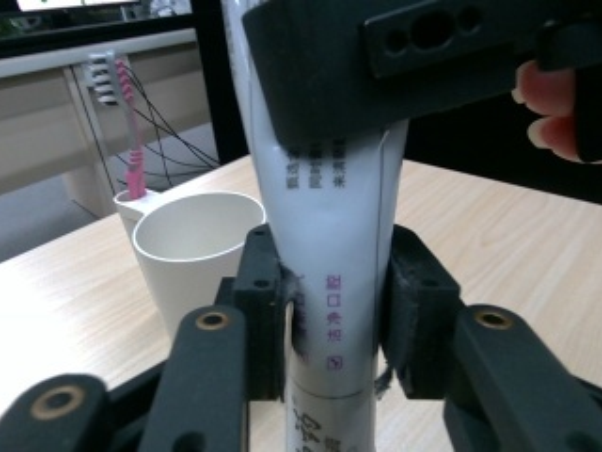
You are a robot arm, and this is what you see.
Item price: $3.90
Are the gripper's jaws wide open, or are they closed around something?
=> The jaws are closed around something.
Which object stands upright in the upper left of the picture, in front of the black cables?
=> It is a pink and white toothbrush.
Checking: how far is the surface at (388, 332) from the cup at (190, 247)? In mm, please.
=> 202 mm
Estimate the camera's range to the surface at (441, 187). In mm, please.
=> 460 mm
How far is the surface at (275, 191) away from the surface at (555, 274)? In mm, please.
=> 324 mm
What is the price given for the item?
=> $3.90
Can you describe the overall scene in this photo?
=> A dark gripper holds a white tube with printed Chinese characters above a light wood-grain table. Behind it on the left are a white cup and a pink and white toothbrush, with some loose black cables in the background. Part of a person's hand shows at the upper right, near another dark device.
